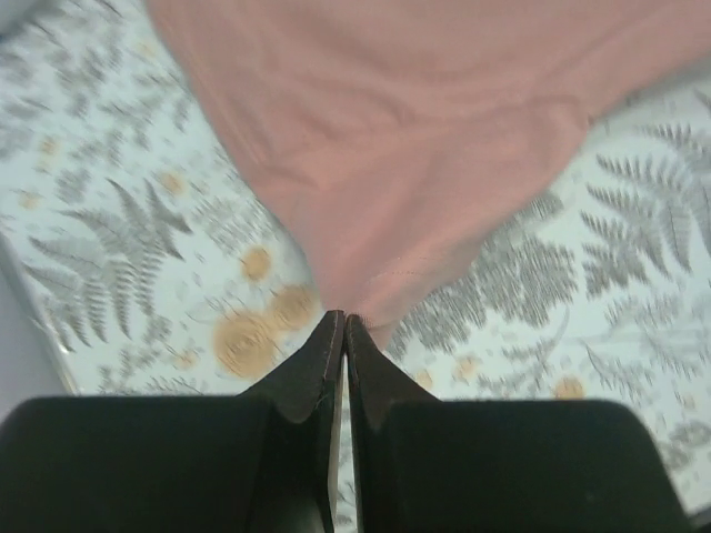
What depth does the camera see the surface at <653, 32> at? roughly 10.2 in
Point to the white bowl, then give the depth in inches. can't see any white bowl
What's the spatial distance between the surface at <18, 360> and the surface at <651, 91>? roughly 18.5 in
